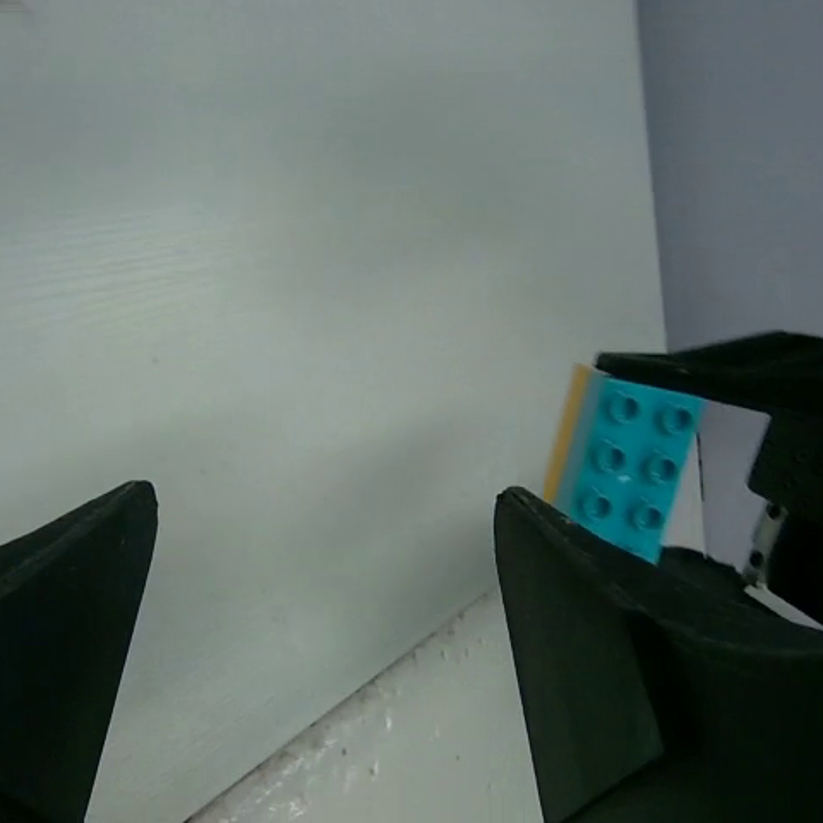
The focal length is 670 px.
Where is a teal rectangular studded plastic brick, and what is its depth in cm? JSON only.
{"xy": [635, 429], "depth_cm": 20.4}
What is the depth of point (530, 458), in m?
0.589
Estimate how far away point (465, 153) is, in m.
0.510
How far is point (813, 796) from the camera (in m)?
0.052
